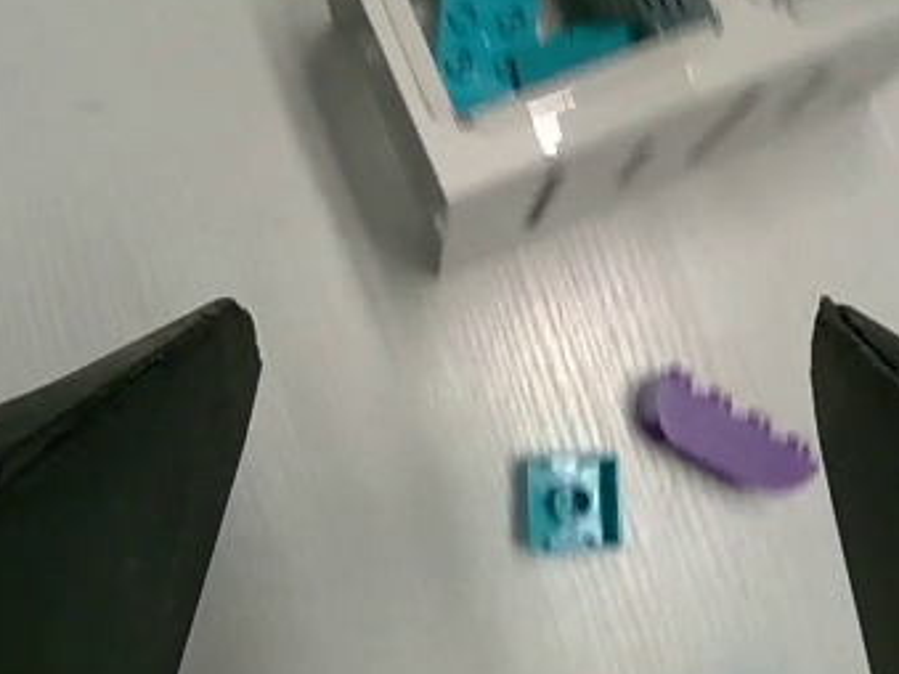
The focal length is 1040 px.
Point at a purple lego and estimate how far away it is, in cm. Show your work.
Pixel: (725, 441)
Endpoints: (640, 391), (806, 480)
Apparent span = √((806 - 640)² + (480 - 391)²) = 188 px
Actual span ≈ 6.3 cm
Distance = focal length × actual span / apparent span = 1040 × 6.3 / 188 = 34.9 cm
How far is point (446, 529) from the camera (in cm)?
36.2
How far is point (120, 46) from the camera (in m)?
0.385
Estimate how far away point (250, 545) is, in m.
0.352
